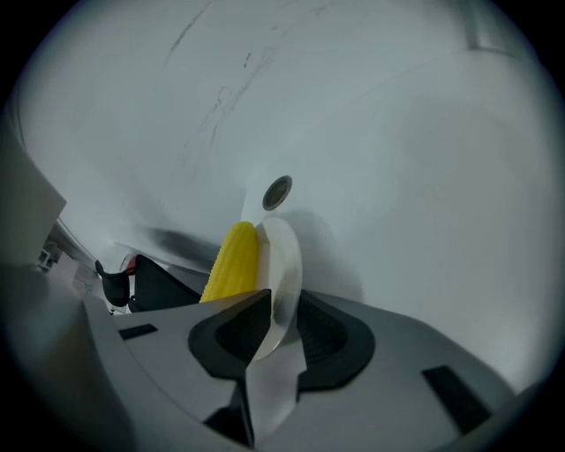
depth from camera for pixel (308,217)
Roughly is fine. Answer in a sentence.
It's about 15 cm away.
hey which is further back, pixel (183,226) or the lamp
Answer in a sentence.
I can't answer that: there isn't a lamp in the photo.
Tell me the distance from the viewpoint to the corn. Roughly is fine. Answer in a sentence.
I'd say 13 cm.
